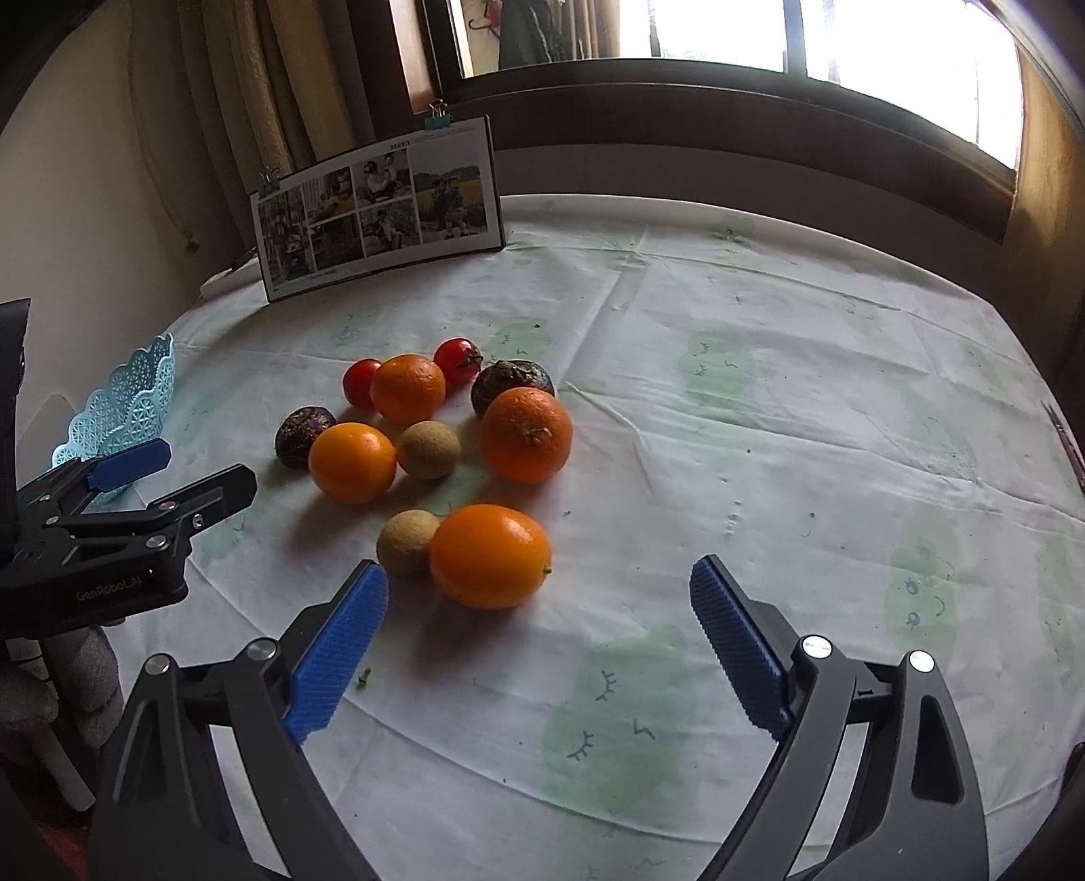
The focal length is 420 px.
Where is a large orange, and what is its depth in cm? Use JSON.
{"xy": [487, 551], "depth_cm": 12.7}
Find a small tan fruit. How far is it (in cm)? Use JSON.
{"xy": [405, 537], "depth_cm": 14.5}
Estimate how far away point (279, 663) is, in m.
0.063
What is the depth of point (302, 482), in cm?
19.8
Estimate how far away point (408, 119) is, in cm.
62.7
